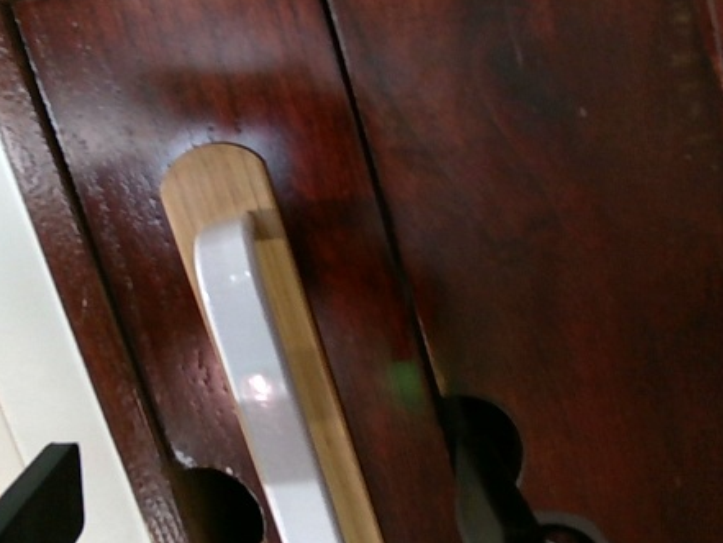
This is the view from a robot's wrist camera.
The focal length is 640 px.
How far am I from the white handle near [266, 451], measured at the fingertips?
Approx. 1.0 centimetres.

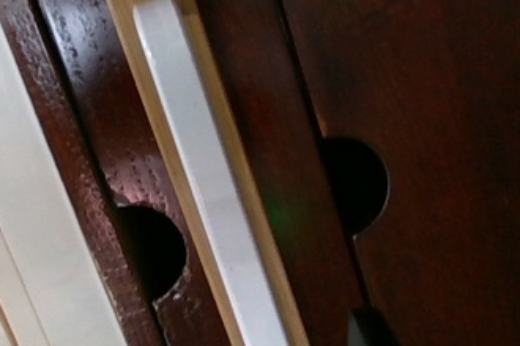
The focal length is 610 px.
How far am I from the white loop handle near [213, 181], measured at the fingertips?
Approx. 4.4 centimetres.

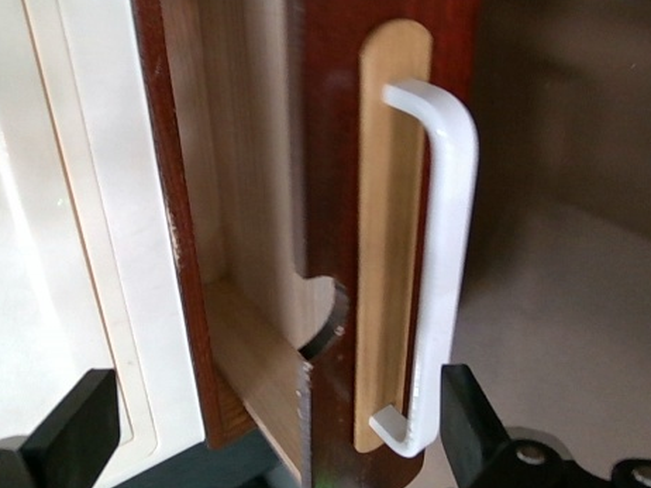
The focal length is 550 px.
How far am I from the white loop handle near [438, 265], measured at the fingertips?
Approx. 6.8 centimetres.

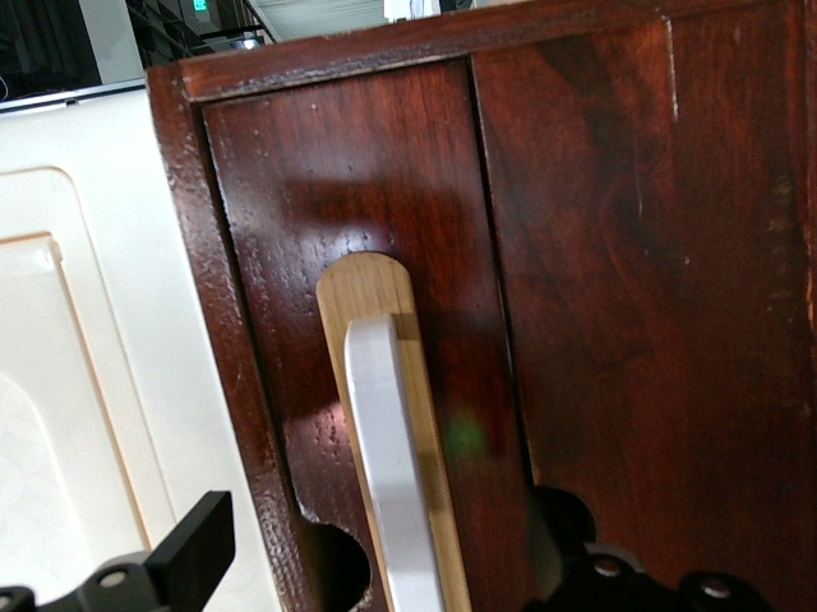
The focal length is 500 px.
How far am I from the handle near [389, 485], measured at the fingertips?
Approx. 2.9 centimetres.

